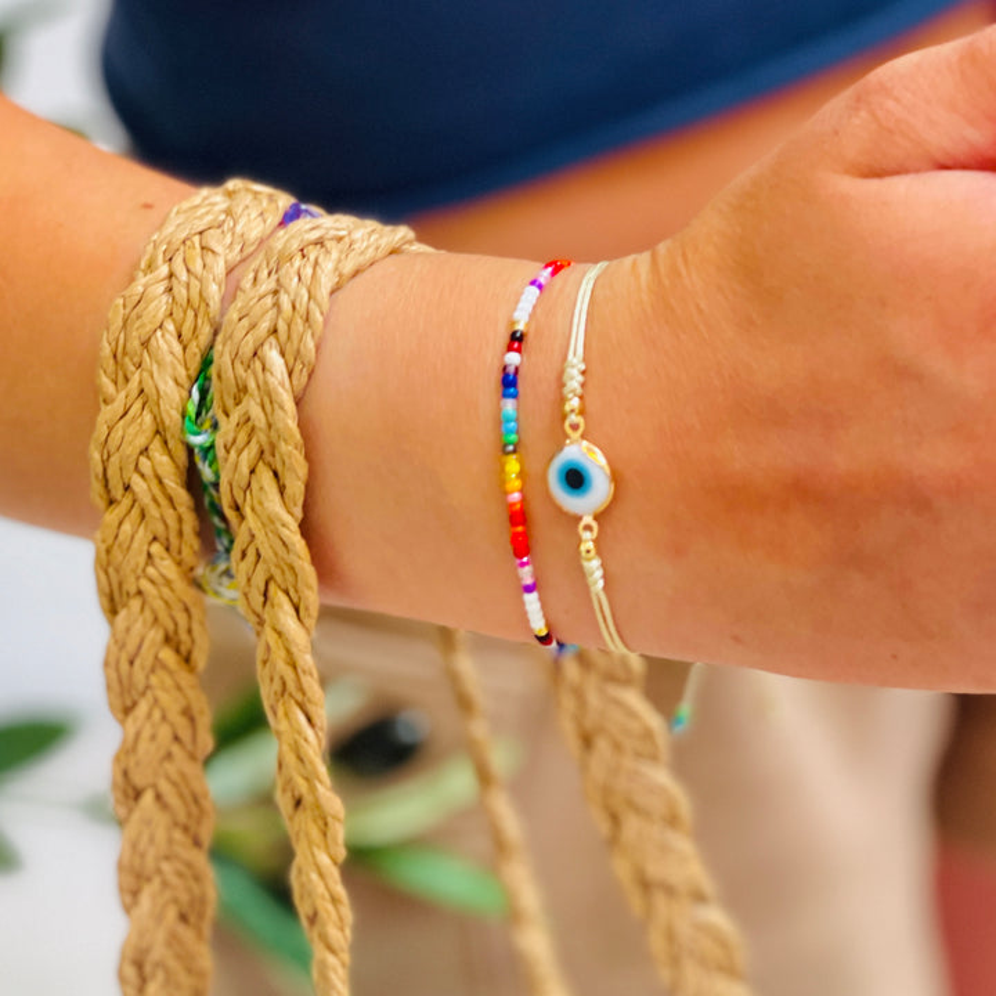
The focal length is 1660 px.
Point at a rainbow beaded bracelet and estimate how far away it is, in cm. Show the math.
Pixel: (515, 459)
Edges: (526, 285), (542, 645)
Size in the image = sqrt((542 - 526)**2 + (645 - 285)**2) = 360 px
Real size ~ 5.2 cm
Distance from the camera = focal length * real size / size in the image = 1660 * 5.2 / 360 = 24.0 cm
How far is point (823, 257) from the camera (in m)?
0.225
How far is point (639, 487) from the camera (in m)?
0.236
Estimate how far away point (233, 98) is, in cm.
30.5
